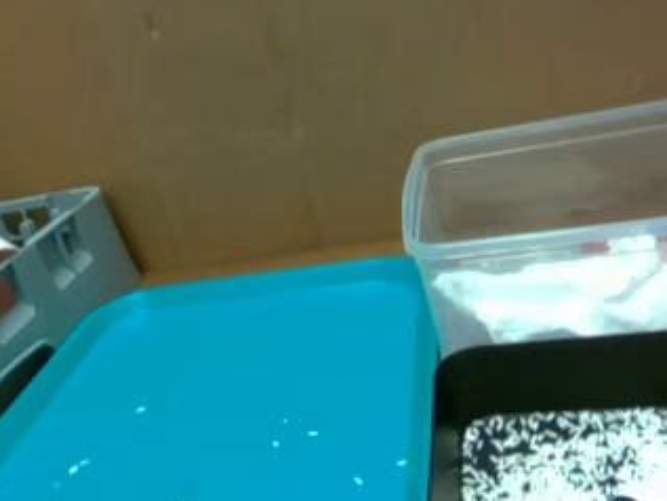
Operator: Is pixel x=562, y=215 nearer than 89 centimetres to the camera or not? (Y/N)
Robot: Y
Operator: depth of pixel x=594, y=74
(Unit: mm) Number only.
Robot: 557
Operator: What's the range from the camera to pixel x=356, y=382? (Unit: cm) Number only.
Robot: 43.4
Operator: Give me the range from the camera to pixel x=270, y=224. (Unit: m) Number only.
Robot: 0.656
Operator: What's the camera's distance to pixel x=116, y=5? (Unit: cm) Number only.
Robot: 58.3
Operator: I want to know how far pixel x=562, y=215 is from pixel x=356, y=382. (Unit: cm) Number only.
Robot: 20.4
